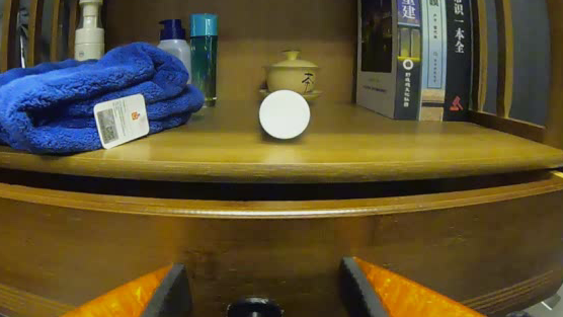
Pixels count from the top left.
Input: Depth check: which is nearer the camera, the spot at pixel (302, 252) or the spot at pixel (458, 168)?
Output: spot at pixel (302, 252)
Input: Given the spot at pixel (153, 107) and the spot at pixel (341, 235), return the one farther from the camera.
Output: spot at pixel (153, 107)
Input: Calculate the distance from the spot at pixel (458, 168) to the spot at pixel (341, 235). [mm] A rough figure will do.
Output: 104
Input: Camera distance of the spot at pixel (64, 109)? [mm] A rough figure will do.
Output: 181
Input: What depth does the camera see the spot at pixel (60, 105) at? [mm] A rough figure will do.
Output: 176
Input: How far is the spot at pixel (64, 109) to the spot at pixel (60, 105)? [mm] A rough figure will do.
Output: 5
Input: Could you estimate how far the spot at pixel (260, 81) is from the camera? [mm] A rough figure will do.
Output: 529
